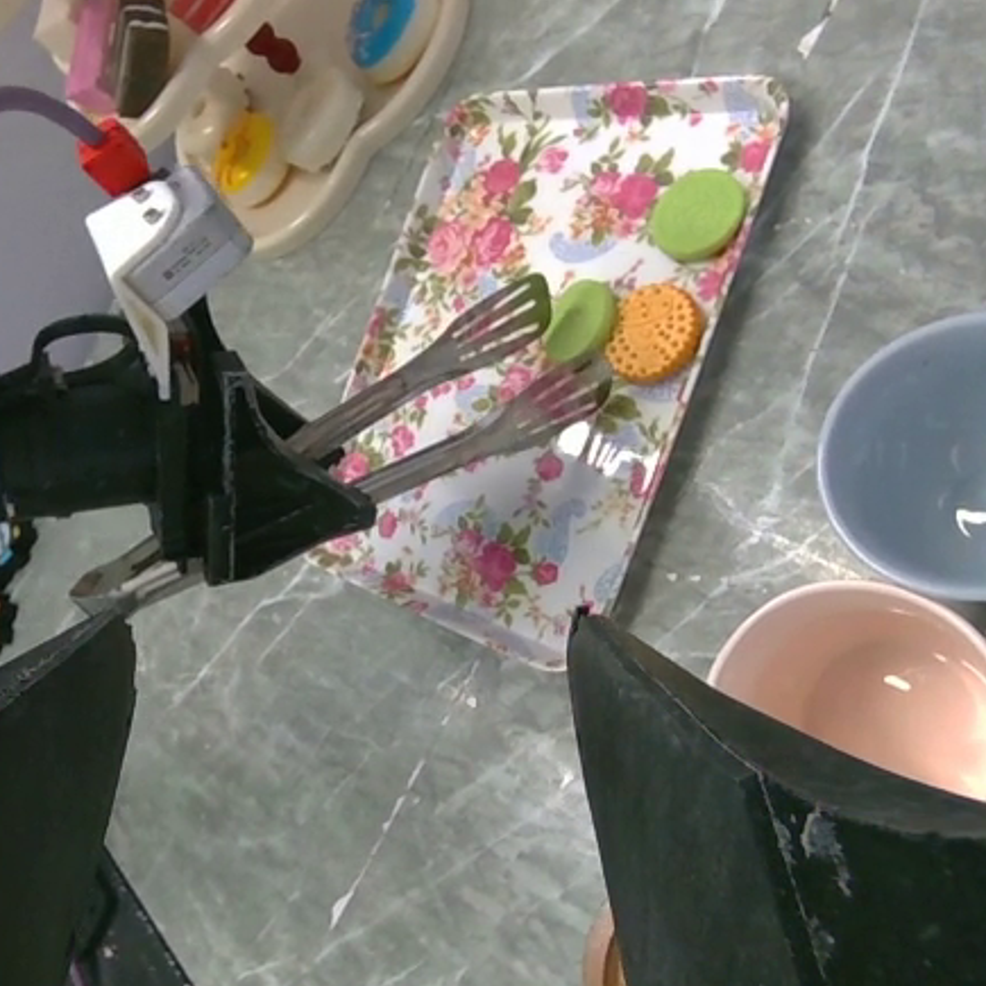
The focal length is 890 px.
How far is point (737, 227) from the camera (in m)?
0.411
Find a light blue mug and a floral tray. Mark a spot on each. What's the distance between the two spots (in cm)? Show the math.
Light blue mug: pixel (957, 436), depth ~ 29.5 cm
Floral tray: pixel (542, 180), depth ~ 49.7 cm
Gap across the image ~ 19.2 cm
Depth gap = 49.7 - 29.5 = 20.2 cm
Total distance = sqrt(gap across the image**2 + depth gap**2) = sqrt(19.2**2 + 20.2**2) = 27.9 cm
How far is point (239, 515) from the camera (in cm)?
37.2
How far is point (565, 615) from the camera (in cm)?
43.1
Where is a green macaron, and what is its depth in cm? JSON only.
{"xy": [699, 209], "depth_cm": 42.2}
